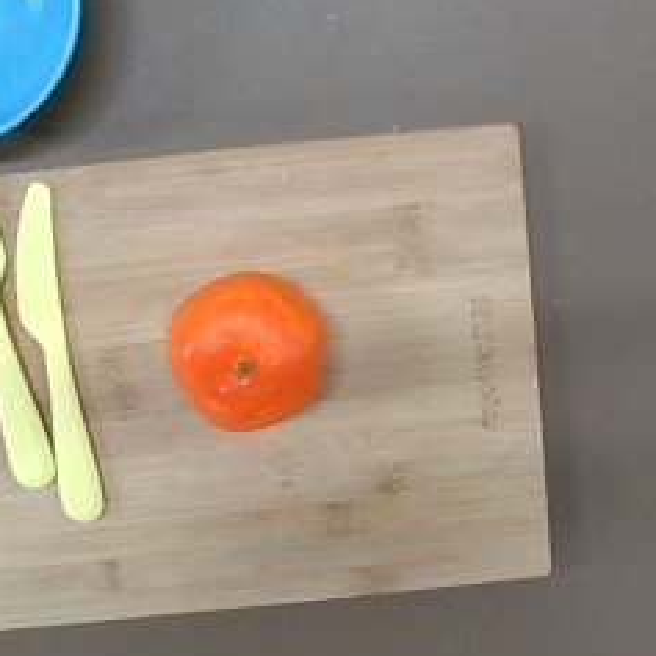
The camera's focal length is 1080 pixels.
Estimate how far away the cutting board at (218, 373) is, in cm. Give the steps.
Physical size ≈ 23.5 cm
Endpoints: (198, 155), (240, 604)
Size in the image = sqrt((240 - 198)^2 + (604 - 155)^2) = 451 px
Distance = focal length * physical size / size in the image = 1080 * 23.5 / 451 = 56.3 cm
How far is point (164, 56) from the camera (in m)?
0.522
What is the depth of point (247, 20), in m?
0.519
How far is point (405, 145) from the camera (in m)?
0.523
